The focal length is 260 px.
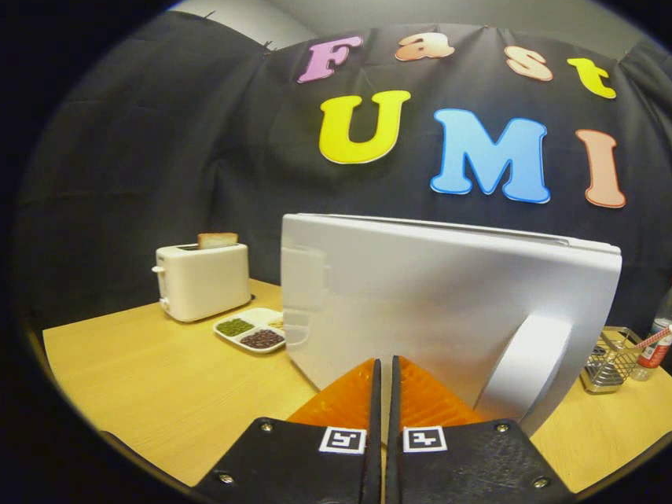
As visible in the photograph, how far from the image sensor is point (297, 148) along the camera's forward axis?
32.20 inches

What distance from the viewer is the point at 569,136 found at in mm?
435

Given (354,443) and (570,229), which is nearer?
(354,443)

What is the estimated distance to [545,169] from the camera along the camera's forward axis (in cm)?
48.3

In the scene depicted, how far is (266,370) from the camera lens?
317 millimetres

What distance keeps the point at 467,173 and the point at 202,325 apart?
751mm

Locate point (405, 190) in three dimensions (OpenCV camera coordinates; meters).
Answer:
(0.182, -0.193, 0.664)

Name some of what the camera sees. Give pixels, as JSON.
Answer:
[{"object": "microwave door", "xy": [446, 296]}]

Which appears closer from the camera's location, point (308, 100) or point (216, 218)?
point (308, 100)

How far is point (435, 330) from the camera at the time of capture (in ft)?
0.43

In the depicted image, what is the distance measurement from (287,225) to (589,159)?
2.643ft

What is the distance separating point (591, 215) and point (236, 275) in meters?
0.93

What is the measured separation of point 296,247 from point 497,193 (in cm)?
55.0

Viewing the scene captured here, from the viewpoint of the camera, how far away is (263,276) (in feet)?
2.83

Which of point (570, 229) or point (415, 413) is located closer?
point (415, 413)

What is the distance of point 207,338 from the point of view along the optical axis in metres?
0.41

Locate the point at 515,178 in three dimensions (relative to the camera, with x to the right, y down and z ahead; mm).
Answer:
(451, -230, 524)

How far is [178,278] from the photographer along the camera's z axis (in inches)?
17.66
